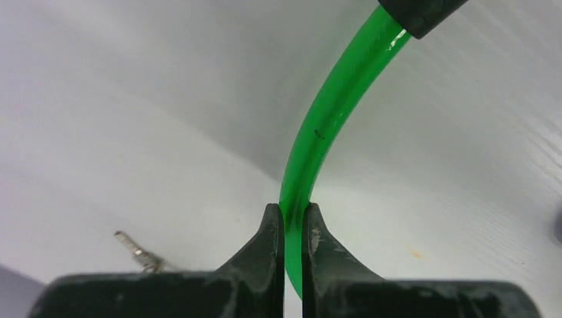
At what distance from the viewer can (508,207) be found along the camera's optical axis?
143mm

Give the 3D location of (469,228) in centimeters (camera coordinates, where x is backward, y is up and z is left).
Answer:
(-15.6, -3.4, -9.2)

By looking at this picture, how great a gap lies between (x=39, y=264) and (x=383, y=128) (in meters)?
0.32

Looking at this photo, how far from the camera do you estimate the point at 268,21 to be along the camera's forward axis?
0.381 feet

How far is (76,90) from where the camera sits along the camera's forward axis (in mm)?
157

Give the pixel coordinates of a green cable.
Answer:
(330, 111)

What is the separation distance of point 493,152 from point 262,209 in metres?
0.11

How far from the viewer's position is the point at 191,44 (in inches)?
5.07

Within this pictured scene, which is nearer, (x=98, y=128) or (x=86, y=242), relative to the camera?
(x=98, y=128)

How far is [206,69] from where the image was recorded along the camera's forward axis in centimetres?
13.4

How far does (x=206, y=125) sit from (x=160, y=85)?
1.01 inches

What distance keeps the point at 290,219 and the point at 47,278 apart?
11.92 inches

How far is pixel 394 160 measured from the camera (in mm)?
141

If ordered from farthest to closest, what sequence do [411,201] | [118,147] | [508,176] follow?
[118,147] > [411,201] > [508,176]

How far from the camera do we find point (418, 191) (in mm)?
149

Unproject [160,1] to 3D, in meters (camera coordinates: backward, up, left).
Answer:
(-0.121, 0.056, 0.043)

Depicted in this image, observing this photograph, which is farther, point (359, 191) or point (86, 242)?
point (86, 242)

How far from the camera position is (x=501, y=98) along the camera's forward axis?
0.372 feet
